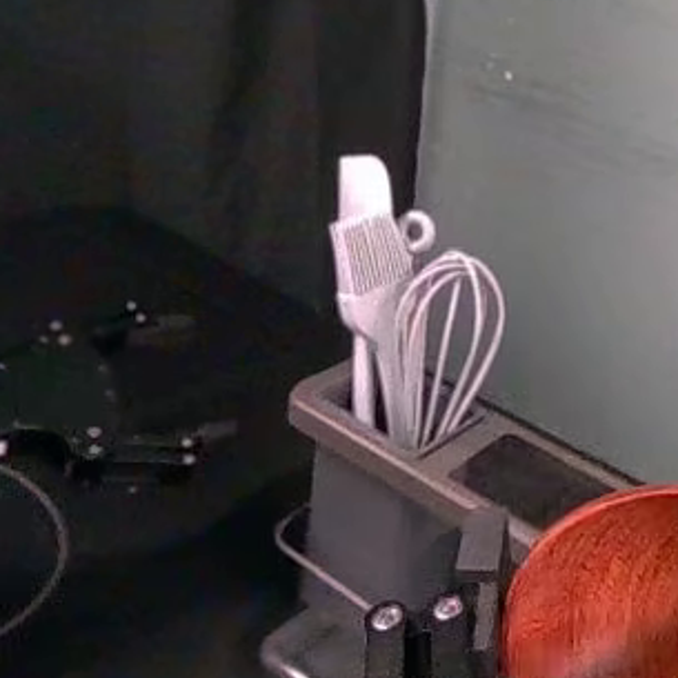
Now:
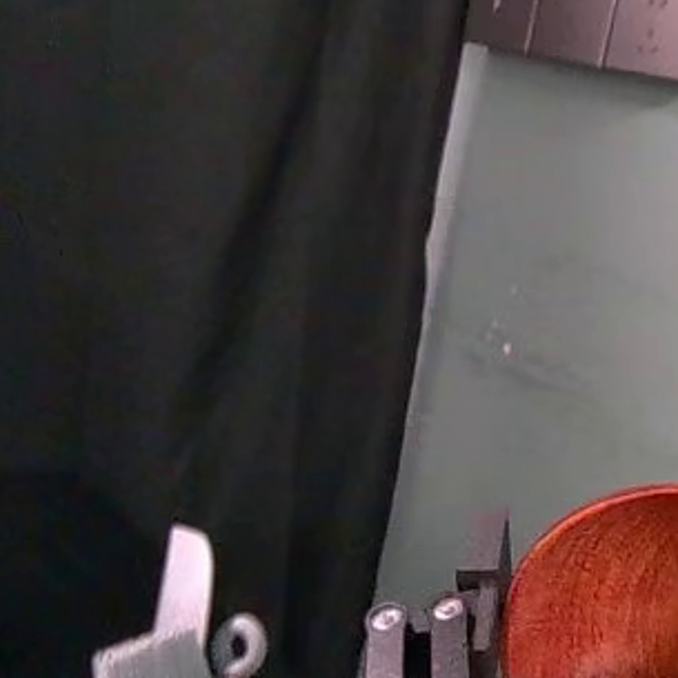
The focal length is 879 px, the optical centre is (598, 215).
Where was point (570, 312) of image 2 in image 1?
[567, 38]
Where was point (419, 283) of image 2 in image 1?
[420, 19]
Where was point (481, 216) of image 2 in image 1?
out of view
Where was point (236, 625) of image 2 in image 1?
[405, 221]
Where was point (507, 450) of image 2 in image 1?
[515, 168]
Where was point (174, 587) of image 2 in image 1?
[355, 196]
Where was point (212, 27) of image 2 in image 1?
out of view
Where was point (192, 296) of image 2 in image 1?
[211, 40]
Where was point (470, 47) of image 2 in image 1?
out of view
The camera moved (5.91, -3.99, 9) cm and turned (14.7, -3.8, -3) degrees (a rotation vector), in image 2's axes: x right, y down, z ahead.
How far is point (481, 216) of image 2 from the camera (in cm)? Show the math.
Match in image 1: out of view, so can't triangulate
Depth ≈ 91.3 cm
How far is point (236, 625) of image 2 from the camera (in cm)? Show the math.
Match in image 1: (405, 221)
Lens distortion: small
Corrected for the turn = (405, 221) rotated by (-14.7, 3.8, 3) degrees = (454, 441)
Shift in x = 454 − 236 = 218 px
Pixels from centre = 454 − 598 = -144 px
Depth = (focal length × move right − pixels from centre × move ahead) / shift = (879 × 5.91 − (-144) × 9) / 218 = (5194.89 − (-1296)) / 218 = 6490.89 / 218 = 29.8 cm
